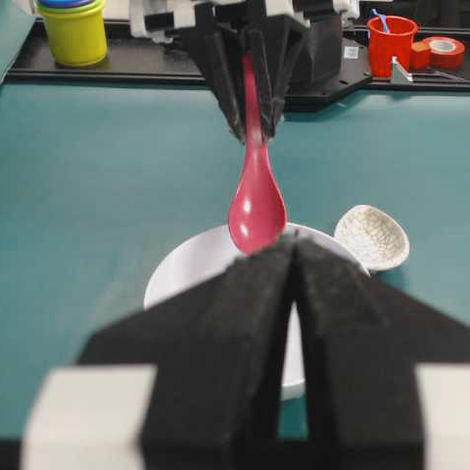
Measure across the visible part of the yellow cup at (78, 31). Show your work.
True size ≈ 7.0 cm
Opposite edges: (47, 35), (104, 29)
Size in pixels = √((104 - 47)² + (35 - 29)²) = 57 px
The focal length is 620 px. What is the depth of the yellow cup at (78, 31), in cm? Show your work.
Distance = focal length · true size / size in pixels = 620 · 7.0 / 57 = 76.1 cm
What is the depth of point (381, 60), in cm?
78.9
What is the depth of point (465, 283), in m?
0.51
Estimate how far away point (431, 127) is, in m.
0.70
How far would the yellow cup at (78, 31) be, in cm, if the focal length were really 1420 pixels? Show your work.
Distance = focal length · true size / size in pixels = 1420 · 7.0 / 57 = 174.4 cm
